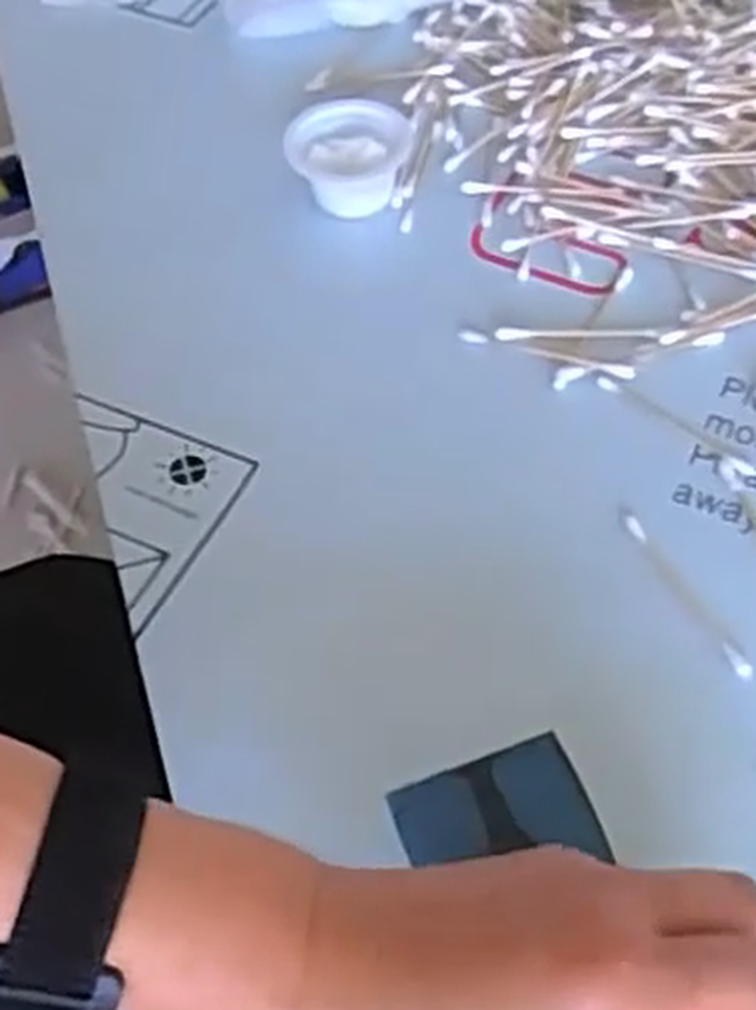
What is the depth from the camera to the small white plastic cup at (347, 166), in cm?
55.5
